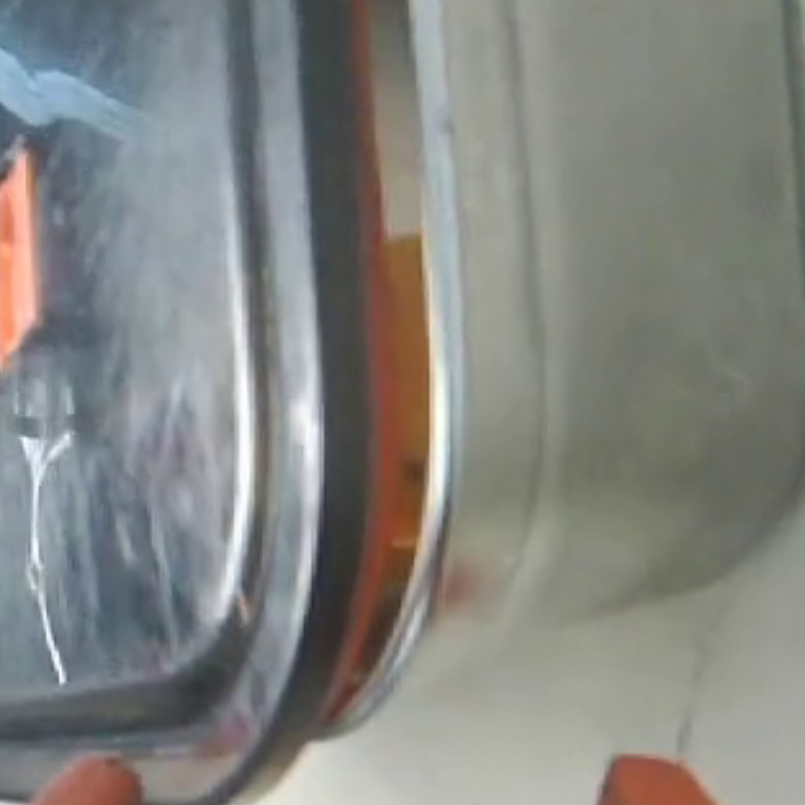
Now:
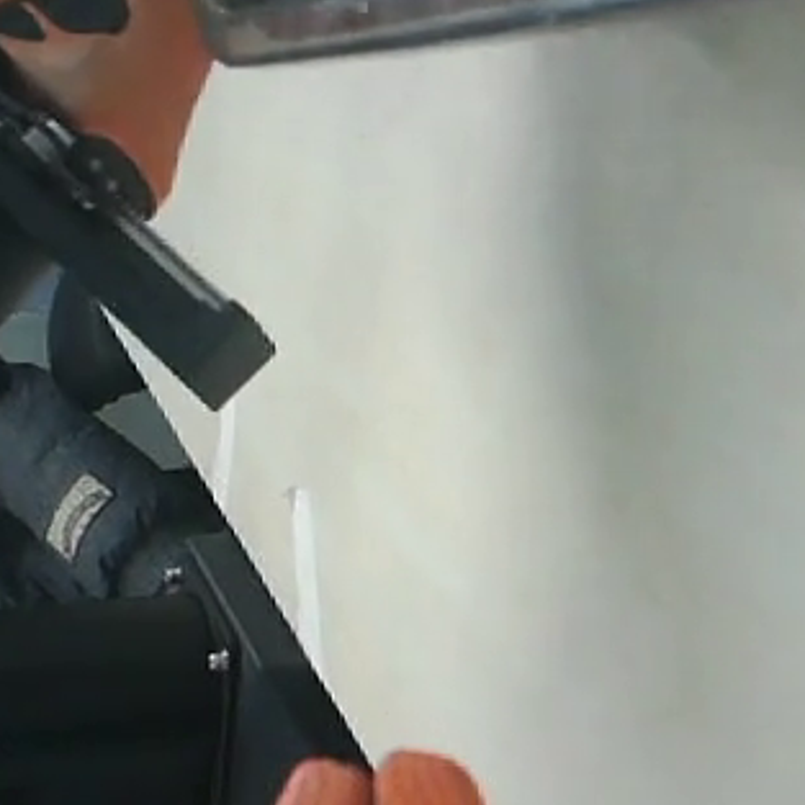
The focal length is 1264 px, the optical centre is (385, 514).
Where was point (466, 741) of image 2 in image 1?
out of view
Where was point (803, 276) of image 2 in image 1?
out of view
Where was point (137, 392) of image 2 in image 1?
out of view
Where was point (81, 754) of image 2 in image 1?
out of view
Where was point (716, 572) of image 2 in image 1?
out of view
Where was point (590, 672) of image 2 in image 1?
out of view
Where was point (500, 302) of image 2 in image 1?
out of view
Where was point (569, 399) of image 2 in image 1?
out of view
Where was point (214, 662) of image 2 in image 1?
out of view
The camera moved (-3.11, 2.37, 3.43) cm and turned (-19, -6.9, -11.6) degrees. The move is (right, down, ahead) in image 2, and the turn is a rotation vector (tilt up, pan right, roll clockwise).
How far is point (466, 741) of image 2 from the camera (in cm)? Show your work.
Match in image 1: out of view, so can't triangulate
Estimated depth ≈ 33.2 cm
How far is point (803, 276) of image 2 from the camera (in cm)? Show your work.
Match in image 1: out of view, so can't triangulate
Estimated depth ≈ 20.6 cm
